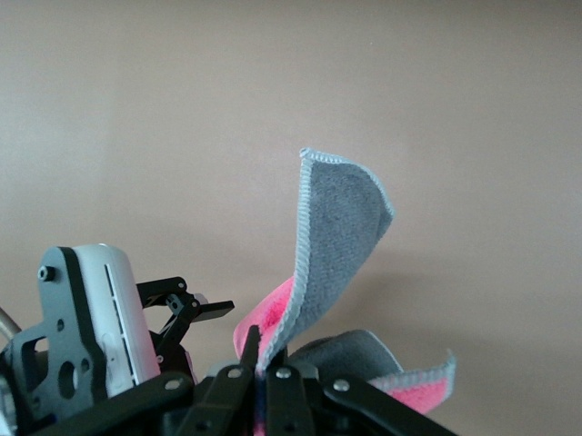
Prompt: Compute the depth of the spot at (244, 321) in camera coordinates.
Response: 212 mm

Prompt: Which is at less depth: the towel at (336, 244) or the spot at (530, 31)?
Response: the towel at (336, 244)

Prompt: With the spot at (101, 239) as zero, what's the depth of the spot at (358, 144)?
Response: -73 mm

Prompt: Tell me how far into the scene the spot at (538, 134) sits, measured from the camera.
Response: 435 mm

